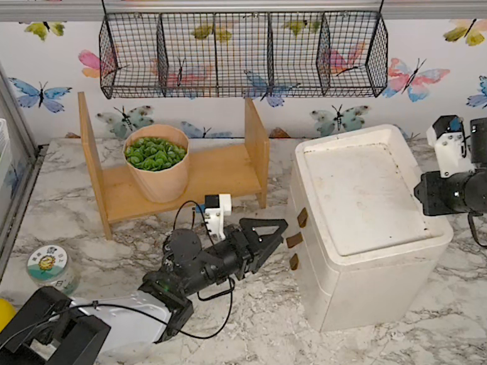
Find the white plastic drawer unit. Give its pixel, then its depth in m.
(369, 258), 0.731 m
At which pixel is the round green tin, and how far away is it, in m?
(46, 263), 0.921 m
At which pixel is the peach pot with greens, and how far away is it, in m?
(157, 156), 0.938 m
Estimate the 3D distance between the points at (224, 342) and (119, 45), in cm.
63.9
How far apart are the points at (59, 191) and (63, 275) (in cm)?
29.6
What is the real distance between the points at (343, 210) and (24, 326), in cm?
52.4
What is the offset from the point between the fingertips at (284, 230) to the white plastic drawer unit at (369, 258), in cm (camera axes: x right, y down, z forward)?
12.4, 3.7, -7.4
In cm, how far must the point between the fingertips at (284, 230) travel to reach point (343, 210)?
10.7
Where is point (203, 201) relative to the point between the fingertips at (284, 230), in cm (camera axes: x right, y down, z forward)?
-13.8, -4.9, 0.5
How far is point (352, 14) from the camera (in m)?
0.94
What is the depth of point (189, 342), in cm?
91.0
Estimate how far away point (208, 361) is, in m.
0.89
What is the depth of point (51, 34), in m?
1.02
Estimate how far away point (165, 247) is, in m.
0.68
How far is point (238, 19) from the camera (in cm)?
95.4
